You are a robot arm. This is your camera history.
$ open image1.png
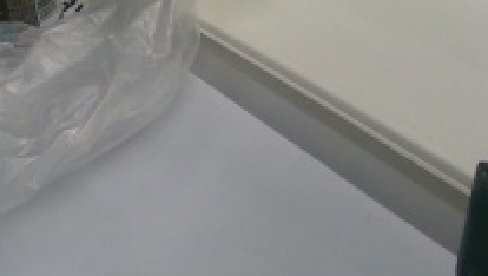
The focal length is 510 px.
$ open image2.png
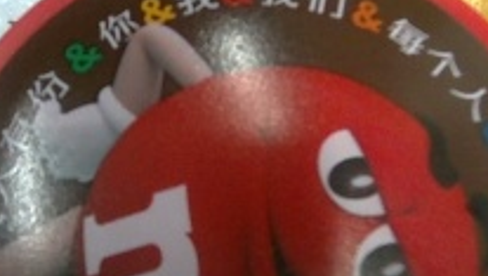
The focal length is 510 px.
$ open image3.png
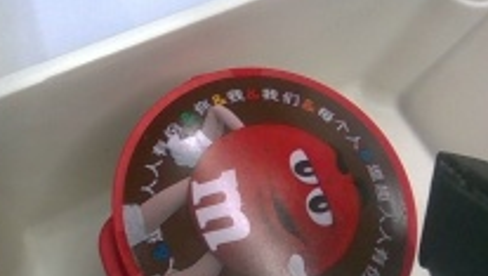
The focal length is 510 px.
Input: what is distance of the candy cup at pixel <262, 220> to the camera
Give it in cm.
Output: Estimated at 10.4 cm.
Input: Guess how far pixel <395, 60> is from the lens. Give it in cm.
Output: 19.7 cm, roughly.
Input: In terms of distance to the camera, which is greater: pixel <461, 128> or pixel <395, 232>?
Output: The more distant is pixel <461, 128>.
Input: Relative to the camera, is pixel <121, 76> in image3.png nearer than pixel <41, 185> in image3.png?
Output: Yep.
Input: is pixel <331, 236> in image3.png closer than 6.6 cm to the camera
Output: Nope.
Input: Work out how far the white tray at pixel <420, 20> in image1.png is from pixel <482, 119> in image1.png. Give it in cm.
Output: About 8.1 cm, straight-line.
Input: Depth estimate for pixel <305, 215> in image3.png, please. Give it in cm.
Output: Depth: 10.7 cm.
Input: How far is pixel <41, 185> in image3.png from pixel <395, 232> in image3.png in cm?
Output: It comes to 9.3 cm.
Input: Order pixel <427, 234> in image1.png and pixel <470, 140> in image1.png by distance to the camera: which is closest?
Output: Pixel <427, 234> in image1.png, it seems.
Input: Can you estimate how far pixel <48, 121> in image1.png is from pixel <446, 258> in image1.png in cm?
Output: About 15.4 cm.
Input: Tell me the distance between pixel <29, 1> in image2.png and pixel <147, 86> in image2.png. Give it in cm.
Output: They're about 8.6 cm apart.
